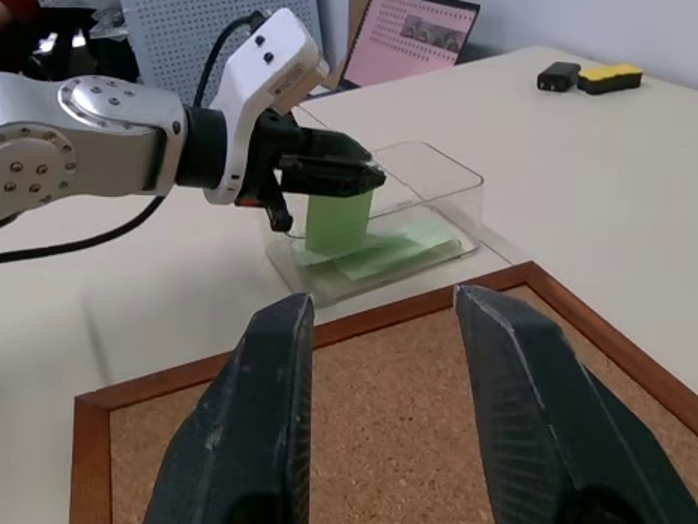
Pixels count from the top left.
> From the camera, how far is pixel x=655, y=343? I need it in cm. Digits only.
33.4
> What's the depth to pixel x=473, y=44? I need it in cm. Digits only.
99.6
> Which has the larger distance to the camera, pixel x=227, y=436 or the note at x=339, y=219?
note at x=339, y=219
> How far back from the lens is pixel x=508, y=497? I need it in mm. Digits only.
78
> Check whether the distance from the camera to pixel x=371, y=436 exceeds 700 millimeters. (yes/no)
no
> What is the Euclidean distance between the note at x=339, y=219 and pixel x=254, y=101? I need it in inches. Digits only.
4.6
